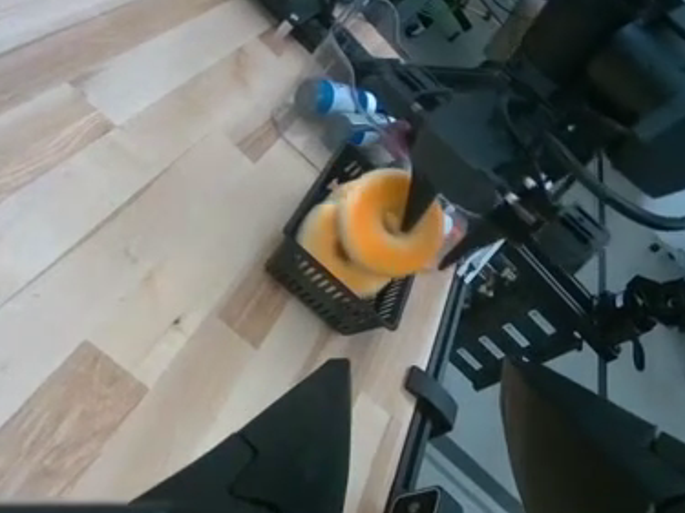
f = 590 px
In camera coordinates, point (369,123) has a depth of 59.6 centimetres.
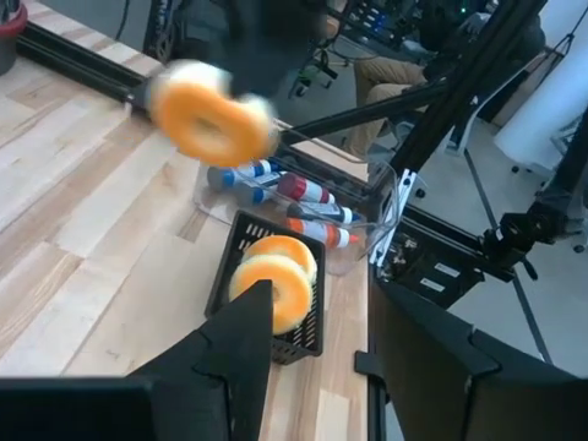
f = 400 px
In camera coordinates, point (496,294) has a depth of 231.3 centimetres.
